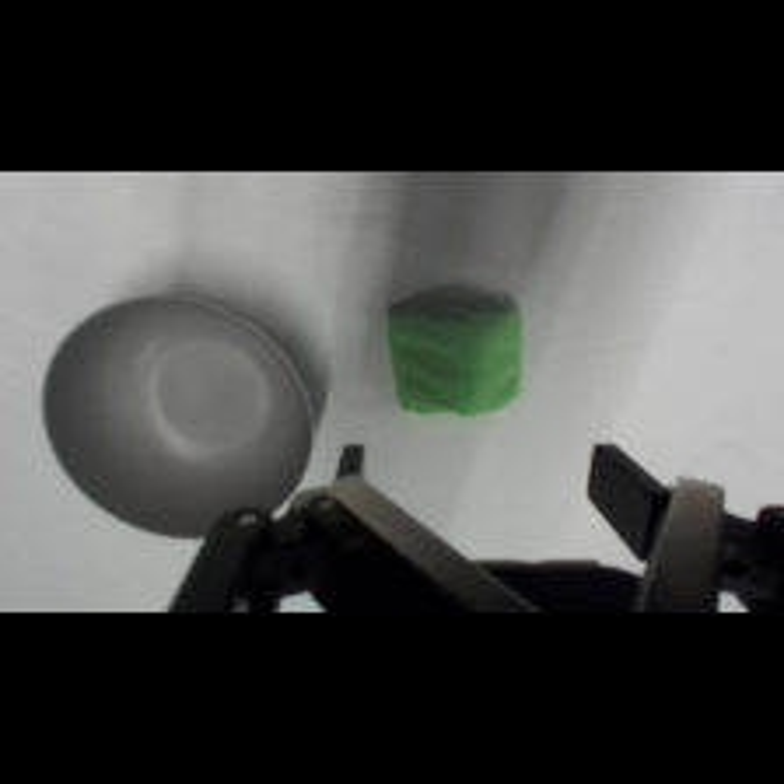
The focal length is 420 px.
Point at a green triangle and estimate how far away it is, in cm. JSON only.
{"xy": [456, 351], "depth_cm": 29.5}
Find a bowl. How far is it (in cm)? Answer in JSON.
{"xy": [176, 411], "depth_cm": 34.4}
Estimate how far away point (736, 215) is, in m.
0.32
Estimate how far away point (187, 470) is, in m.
0.35
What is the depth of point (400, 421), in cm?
36.1
